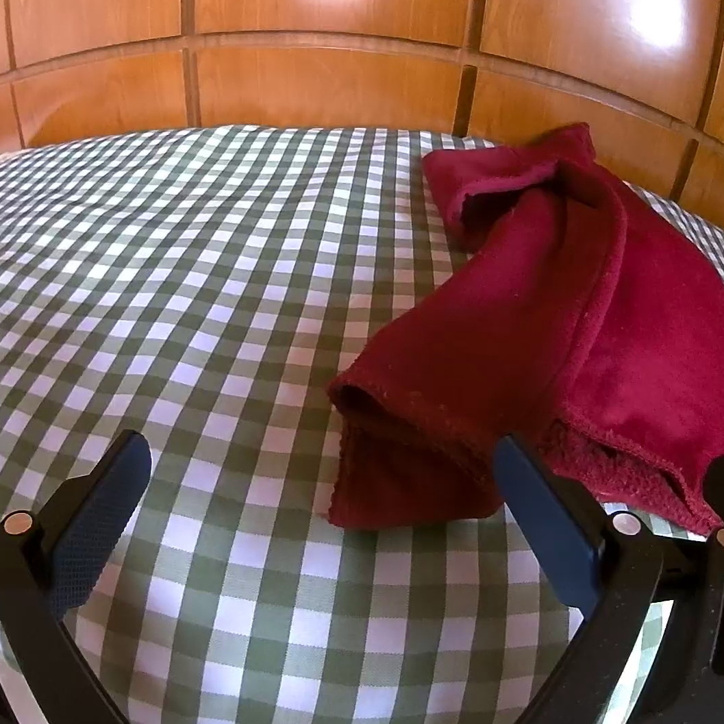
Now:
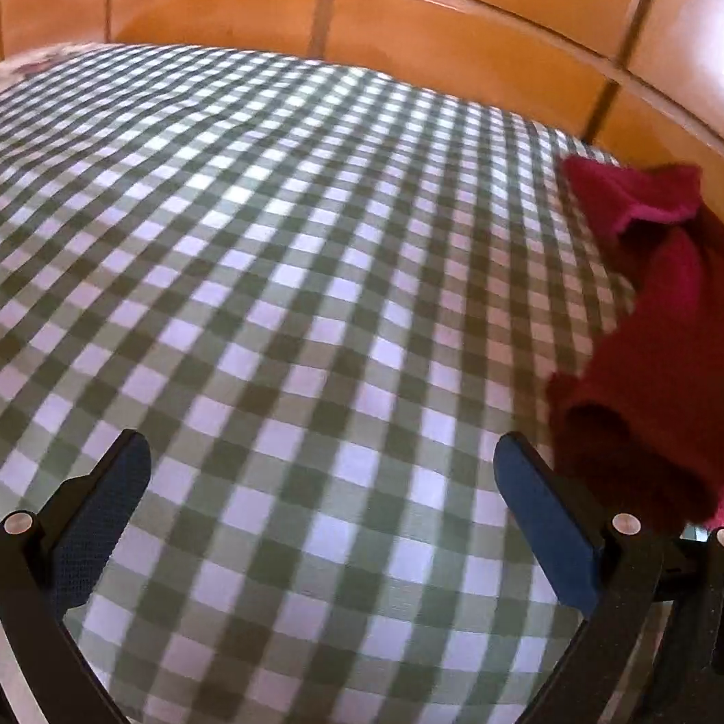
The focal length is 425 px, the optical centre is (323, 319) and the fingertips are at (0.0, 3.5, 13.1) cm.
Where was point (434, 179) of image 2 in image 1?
[271, 216]
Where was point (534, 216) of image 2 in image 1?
[374, 223]
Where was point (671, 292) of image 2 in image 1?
[494, 257]
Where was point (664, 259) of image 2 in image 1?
[500, 227]
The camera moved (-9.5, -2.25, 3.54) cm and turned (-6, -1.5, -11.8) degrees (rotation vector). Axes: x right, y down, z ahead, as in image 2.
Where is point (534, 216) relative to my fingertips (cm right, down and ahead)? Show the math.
Match in image 1: (374, 223)
Lens distortion: too large to triangulate
Depth by eye ≈ 29.6 cm
Right of the camera ≈ 16.5 cm
Down from the camera ≈ -8.1 cm
From the fingertips = (right, down, depth) - fingertips = (16.5, -8.1, 29.6) - (0.0, 3.5, 13.1) = (16.5, -11.6, 16.5) cm
Would closing now pinch that exact spot? no
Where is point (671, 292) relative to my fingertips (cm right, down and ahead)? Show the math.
Match in image 1: (494, 257)
Lens distortion: too large to triangulate
Depth by eye ≈ 18.7 cm
Right of the camera ≈ 20.5 cm
Down from the camera ≈ -1.6 cm
From the fingertips = (right, down, depth) - fingertips = (20.5, -1.6, 18.7) - (0.0, 3.5, 13.1) = (20.5, -5.1, 5.6) cm
Would closing now pinch that exact spot? no
